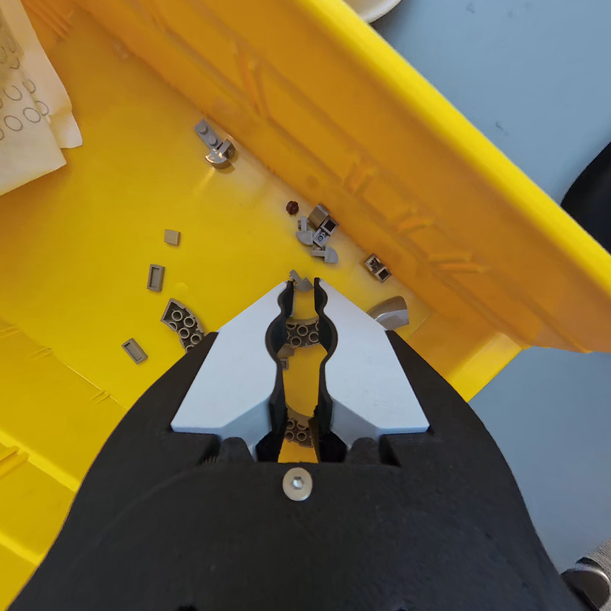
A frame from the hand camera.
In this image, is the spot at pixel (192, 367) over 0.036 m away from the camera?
Yes.
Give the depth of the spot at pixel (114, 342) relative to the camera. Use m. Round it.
Approximately 0.17 m.
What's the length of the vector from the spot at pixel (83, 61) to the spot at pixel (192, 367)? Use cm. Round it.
Roughly 19 cm in a straight line.
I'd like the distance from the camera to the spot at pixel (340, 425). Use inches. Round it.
Maybe 3 in.
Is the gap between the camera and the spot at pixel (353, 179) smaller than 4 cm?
No.
